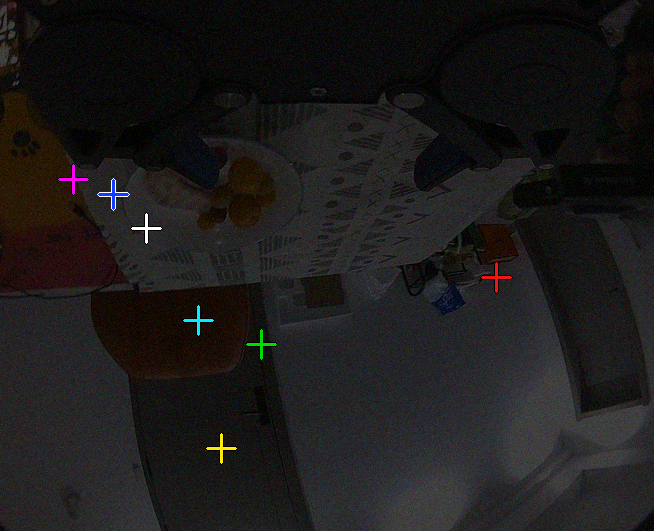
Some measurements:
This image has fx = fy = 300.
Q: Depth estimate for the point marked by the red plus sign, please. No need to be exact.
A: 238 cm
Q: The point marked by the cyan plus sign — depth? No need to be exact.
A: 80 cm
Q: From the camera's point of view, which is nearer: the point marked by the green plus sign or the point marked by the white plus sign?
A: the point marked by the white plus sign
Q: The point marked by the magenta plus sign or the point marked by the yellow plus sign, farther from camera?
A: the point marked by the yellow plus sign
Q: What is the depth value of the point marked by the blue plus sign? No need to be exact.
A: 30 cm
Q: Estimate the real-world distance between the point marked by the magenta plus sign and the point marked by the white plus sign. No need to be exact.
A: 12 cm
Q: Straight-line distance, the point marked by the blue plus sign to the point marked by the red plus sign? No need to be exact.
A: 278 cm
